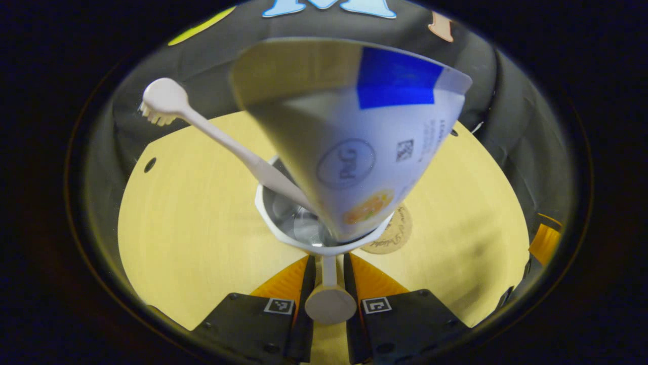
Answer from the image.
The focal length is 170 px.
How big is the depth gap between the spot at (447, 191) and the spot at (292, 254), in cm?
6.0 cm
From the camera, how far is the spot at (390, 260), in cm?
18.0 cm
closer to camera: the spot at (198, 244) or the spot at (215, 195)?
the spot at (198, 244)
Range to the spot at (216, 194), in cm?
22.6 cm
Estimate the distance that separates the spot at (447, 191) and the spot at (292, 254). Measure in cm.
29.2 cm
